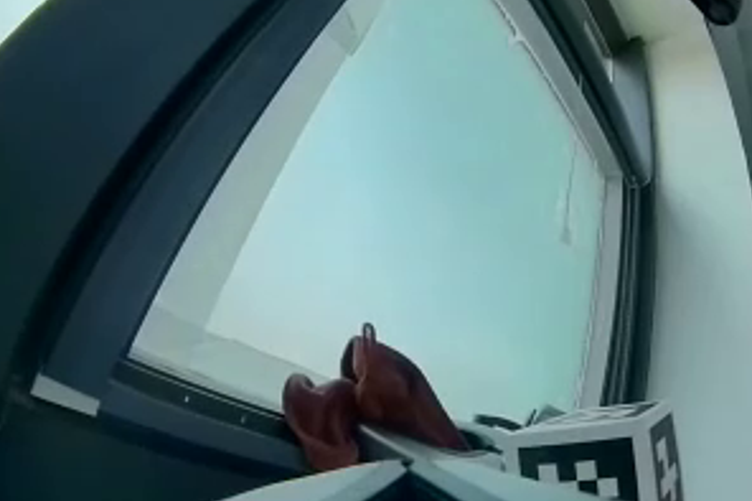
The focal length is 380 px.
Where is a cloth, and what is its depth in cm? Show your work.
Location: (382, 390)
Edges: (305, 458), (425, 381)
Size in the image = sqrt((425 - 305)**2 + (458 - 381)**2) = 143 px
True size ~ 9.6 cm
Depth = focal length * true size / size in the image = 380 * 9.6 / 143 = 25.5 cm
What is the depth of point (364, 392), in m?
0.256
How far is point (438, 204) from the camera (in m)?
0.461
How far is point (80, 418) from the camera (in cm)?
15.3
